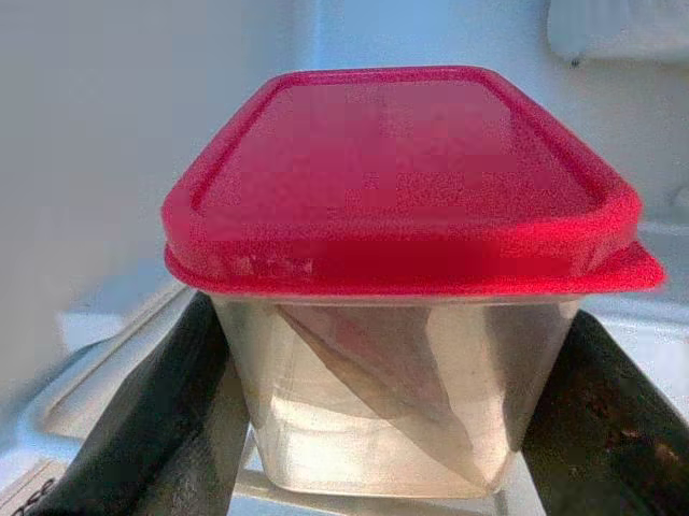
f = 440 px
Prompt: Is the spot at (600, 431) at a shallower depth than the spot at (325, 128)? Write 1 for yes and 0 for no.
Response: 1

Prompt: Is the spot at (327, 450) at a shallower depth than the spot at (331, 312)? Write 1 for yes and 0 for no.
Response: 0

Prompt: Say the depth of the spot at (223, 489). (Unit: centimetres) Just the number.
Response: 7.4

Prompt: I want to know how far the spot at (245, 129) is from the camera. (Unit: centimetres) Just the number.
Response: 8.5

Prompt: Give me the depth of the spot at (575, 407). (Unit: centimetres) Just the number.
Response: 6.8

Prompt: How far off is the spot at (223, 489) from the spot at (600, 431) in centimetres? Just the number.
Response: 6.1

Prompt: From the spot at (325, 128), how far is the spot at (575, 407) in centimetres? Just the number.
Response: 6.5

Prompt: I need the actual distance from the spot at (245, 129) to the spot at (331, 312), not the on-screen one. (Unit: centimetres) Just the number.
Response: 4.4

